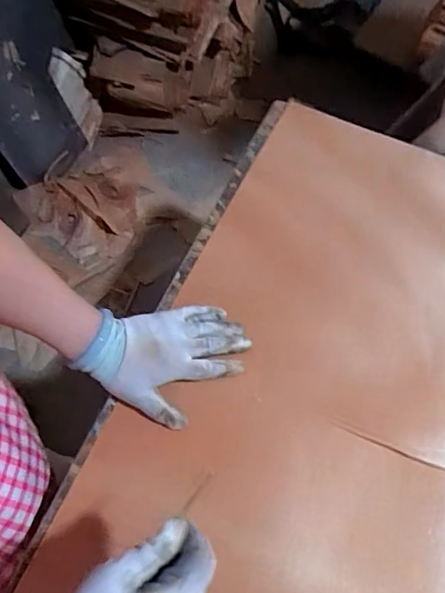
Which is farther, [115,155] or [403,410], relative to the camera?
[115,155]

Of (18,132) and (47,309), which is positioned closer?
(47,309)

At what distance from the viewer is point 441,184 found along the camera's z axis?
69.8 cm

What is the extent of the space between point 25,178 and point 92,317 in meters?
0.880

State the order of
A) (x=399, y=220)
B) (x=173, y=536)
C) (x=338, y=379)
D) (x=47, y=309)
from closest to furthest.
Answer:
(x=173, y=536)
(x=47, y=309)
(x=338, y=379)
(x=399, y=220)

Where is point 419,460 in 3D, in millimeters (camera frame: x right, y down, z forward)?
(213, 177, 511)

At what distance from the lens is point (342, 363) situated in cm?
55.8

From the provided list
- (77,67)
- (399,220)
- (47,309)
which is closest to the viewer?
(47,309)

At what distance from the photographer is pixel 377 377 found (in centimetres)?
54.5

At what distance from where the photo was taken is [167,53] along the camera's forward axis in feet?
4.189

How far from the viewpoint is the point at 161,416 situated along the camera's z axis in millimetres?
537

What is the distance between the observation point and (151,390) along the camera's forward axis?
0.541 meters

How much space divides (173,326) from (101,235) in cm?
78.5

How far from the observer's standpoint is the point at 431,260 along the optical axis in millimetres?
625

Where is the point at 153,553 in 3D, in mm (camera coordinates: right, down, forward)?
(-46, 171, 313)

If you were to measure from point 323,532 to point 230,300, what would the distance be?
28.6cm

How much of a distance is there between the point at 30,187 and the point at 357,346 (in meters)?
1.008

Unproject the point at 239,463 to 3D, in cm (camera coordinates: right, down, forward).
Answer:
(1.9, 18.9, 54.1)

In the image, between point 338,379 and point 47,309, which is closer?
point 47,309

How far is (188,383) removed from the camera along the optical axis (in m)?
0.571

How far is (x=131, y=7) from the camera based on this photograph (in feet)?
3.837

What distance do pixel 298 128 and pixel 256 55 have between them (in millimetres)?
909

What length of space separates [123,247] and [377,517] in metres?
0.968
